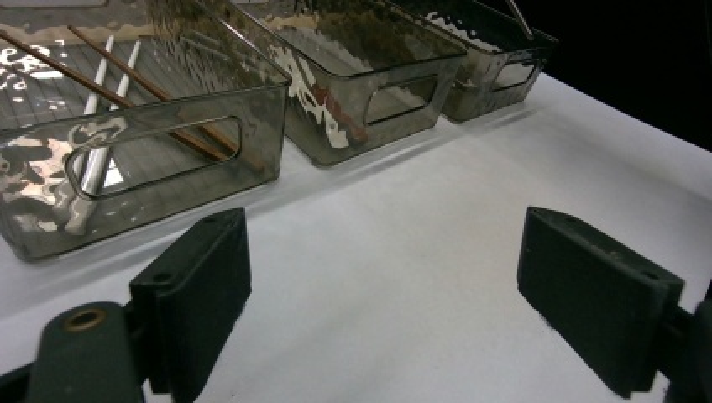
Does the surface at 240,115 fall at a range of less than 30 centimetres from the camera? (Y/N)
Y
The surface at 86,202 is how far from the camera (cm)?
17.7
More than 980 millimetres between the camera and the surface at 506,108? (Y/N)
N
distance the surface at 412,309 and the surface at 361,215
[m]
0.075
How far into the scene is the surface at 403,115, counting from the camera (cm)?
30.7
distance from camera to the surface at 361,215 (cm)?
25.4
